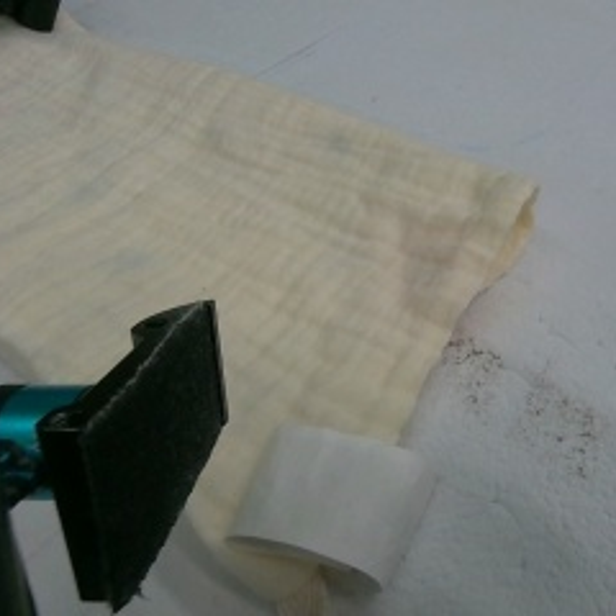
Q1. In this picture, how far from the camera is the curled white tag?
A1. Its depth is about 0.117 meters.

Q2. Before I do anything, I need to know how wide the curled white tag is.
A2. About 0.038 meters across.

Q3. I'm wondering how far the curled white tag located at (327, 522) is from the cloth located at (234, 216).
A3. Looks like 0.117 meters.

